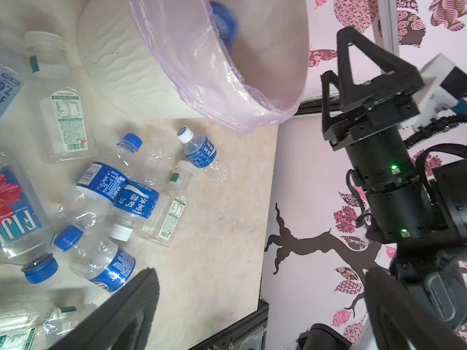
Input: Is `depth(the small bottle at pixel <200, 151>) - depth(the white-labelled bottle at pixel <69, 143>)` positive or negative?
Output: positive
Input: Which way, left or right in the camera's view, would the small bottle at pixel <200, 151> move if kicked on the side turned toward the white-labelled bottle at pixel <69, 143>?
Output: right
Input: Which side of the white-labelled bottle at pixel <69, 143> needs a block so the small bottle at pixel <200, 151> can't slide sideways into it, left or right, from the camera's view?
Output: right
Input: Suppose a depth-based mist overlay is applied to the picture. Which of the small bottle at pixel <200, 151> or the white-labelled bottle at pixel <69, 143> would be hidden less by the mist?
Output: the white-labelled bottle
Input: In a coordinate system for this image where y increases upward, would the blue-and-white label at pixel <114, 275> get a higher y value than the white-labelled bottle at pixel <69, 143>?
Output: no
Input: If you slide a card upward over the picture from the bottom, which of the white-labelled bottle at pixel <69, 143> or the blue-and-white label at pixel <114, 275> disappears later?
Output: the white-labelled bottle
